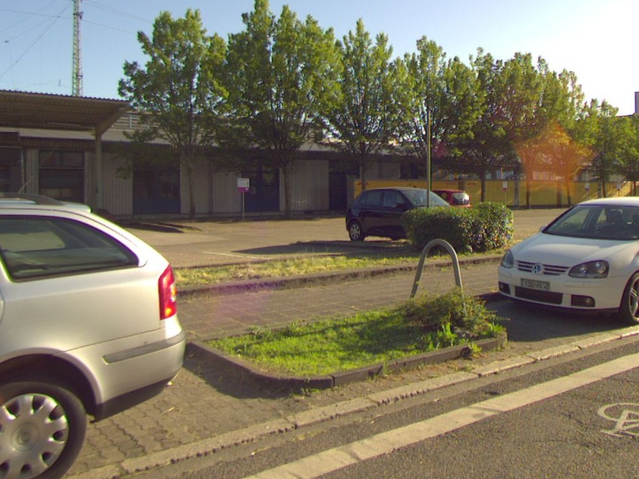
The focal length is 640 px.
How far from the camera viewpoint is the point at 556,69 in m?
39.8

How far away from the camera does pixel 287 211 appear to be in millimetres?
31470

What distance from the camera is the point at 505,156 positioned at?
1643 inches

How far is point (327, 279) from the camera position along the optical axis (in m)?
9.55

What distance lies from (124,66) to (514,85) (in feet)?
80.8

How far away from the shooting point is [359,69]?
1316 inches

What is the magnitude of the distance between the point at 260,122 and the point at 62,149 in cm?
930

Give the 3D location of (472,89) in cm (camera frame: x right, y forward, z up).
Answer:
(863, 3509, 813)

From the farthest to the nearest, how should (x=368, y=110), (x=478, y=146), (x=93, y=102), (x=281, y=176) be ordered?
(x=478, y=146) > (x=281, y=176) > (x=368, y=110) > (x=93, y=102)

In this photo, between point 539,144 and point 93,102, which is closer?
point 93,102

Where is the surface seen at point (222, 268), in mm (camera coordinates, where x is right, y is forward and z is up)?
(-1546, 10425, -438)

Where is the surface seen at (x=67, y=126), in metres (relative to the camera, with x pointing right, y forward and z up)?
(-11.75, 29.92, 5.11)

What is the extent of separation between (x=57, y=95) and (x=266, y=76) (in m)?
8.79

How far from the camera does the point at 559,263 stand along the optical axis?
24.7ft

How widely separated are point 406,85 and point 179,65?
11.6m

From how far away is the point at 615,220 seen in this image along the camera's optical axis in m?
9.23

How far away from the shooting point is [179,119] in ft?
87.8

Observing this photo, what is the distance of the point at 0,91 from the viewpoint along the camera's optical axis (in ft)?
78.2

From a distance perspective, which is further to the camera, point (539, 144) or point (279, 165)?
point (539, 144)

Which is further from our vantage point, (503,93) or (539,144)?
(539,144)

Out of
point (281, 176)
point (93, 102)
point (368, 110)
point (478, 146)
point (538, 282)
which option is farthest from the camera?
point (478, 146)

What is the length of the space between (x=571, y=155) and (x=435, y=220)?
121 ft

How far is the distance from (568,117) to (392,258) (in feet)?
114
